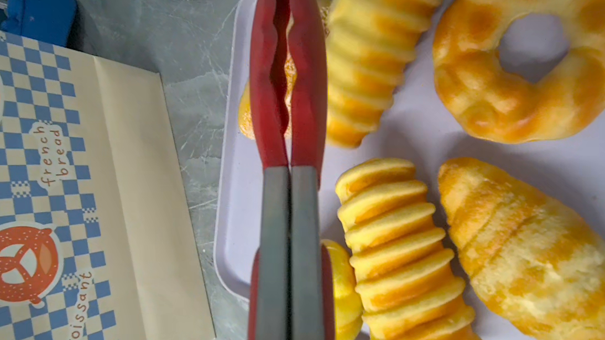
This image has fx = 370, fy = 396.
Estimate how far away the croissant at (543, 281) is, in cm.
18.7
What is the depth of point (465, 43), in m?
0.221
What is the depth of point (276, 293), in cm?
8.8
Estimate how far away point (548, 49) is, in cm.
22.1
